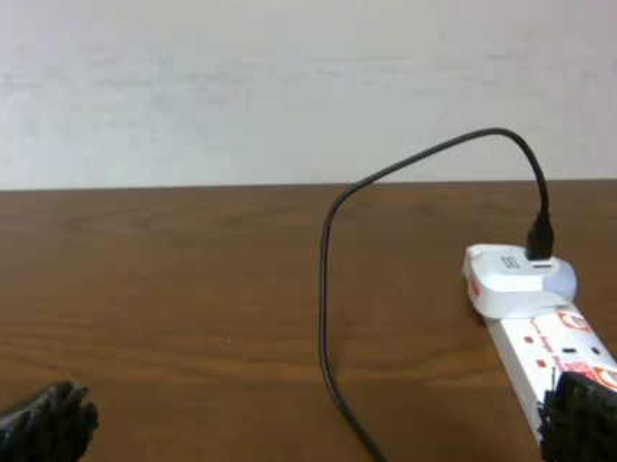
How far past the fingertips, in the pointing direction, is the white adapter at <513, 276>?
21.5 cm
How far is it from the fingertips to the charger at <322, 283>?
30.6 cm
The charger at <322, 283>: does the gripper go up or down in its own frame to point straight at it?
down
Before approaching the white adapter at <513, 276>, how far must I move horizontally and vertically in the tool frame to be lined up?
14.2 cm to the right / 7.8 cm down
